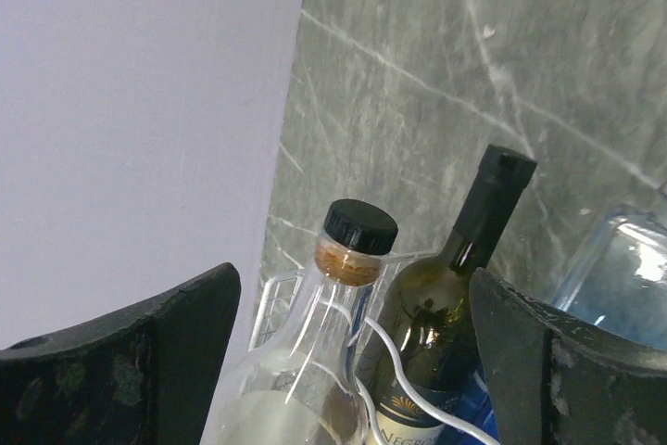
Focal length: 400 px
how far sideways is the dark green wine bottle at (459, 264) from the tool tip 2.3in to the right
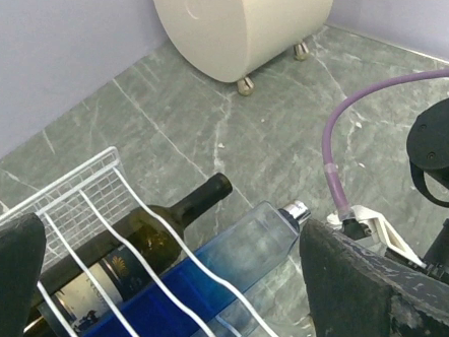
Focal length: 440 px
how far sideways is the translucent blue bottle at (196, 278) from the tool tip 0.5in to the right
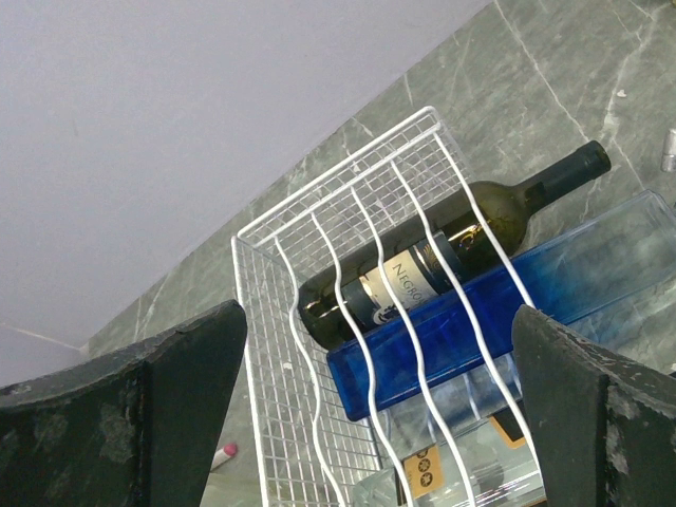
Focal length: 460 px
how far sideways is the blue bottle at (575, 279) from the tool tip 5.1in to the right
